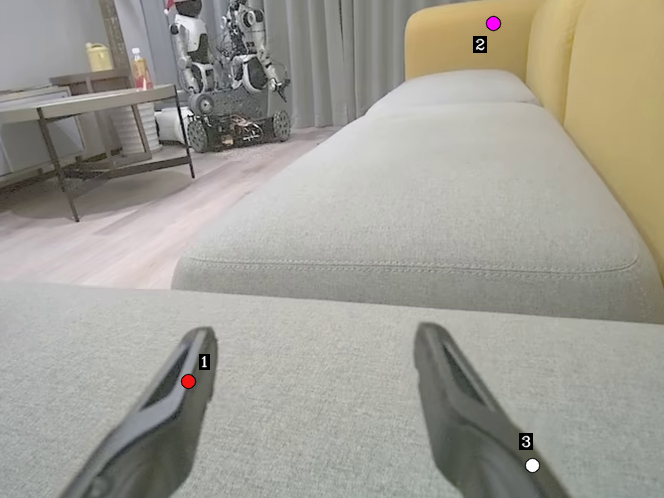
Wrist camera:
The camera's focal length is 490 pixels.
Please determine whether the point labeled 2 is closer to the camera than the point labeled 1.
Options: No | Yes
No
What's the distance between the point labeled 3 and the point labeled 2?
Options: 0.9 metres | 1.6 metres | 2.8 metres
2.8 metres
